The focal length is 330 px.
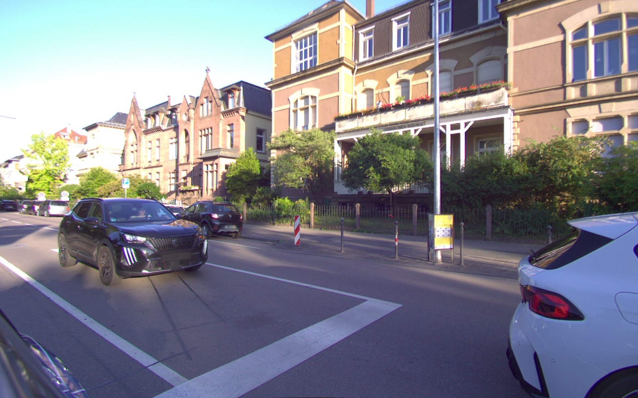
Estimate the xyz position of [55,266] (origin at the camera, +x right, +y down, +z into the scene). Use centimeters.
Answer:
(-591, 152, 758)

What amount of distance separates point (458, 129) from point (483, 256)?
11.2 metres

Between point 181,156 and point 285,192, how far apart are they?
710 inches

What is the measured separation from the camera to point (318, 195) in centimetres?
2189

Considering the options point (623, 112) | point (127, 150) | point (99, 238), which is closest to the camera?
point (99, 238)

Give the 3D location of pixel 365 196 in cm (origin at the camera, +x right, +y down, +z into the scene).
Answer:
(314, -9, 2015)

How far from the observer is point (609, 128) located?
13.8 m

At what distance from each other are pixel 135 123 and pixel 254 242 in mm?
40309

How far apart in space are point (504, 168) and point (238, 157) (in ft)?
69.7

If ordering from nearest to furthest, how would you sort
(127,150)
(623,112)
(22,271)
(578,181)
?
(22,271), (578,181), (623,112), (127,150)

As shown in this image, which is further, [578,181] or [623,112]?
[623,112]

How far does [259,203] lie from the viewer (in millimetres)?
25562

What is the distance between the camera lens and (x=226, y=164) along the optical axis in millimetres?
30665

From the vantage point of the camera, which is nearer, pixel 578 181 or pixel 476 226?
pixel 578 181

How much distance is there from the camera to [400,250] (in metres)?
10.6

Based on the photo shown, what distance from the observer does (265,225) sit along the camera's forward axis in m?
20.1

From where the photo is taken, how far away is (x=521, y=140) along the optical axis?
15670mm

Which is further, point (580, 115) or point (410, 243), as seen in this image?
point (580, 115)

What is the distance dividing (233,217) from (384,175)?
22.7 ft

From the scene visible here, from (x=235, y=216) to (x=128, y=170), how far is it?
39.7m

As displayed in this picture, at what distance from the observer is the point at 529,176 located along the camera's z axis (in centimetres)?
1232

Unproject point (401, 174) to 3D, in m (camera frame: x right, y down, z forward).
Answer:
(3.80, -0.99, 14.36)

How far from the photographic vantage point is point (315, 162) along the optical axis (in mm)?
21114
